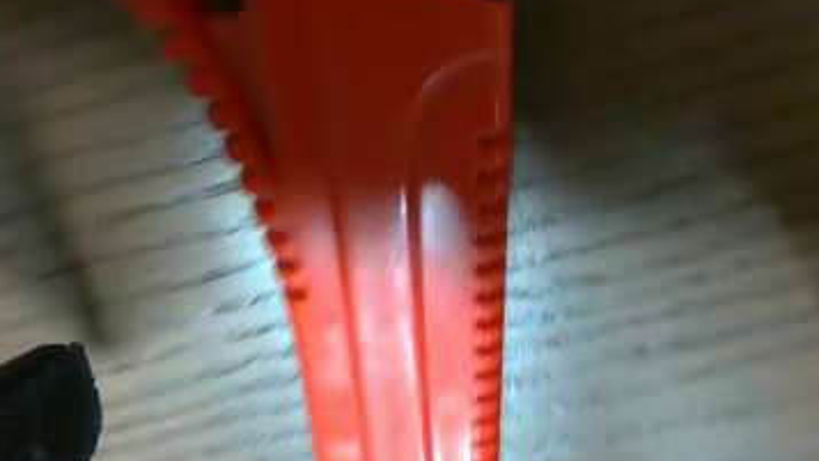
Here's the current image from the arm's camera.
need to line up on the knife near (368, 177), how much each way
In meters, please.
Jog 0.01 metres left and 0.03 metres up.
